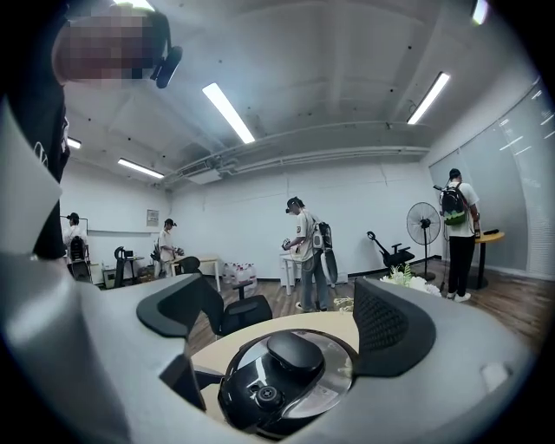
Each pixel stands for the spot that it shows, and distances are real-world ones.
Between the spot at [195, 244] and the spot at [370, 238], the distance is 4.80 m.
Weighing the spot at [370, 238] against the spot at [310, 203] for camera distance, the nearer is the spot at [370, 238].
The depth of the spot at [323, 297] is 1.61 m.
The photo places the spot at [195, 244] at a depth of 3.78 m.
Of the spot at [266, 262] and the spot at [158, 195], the lower depth value goes to the spot at [266, 262].
Straight-line distance, the spot at [278, 104] to the spot at [310, 203]: 2.29 m.
In camera coordinates, the spot at [278, 104] has a depth of 2.22 m.
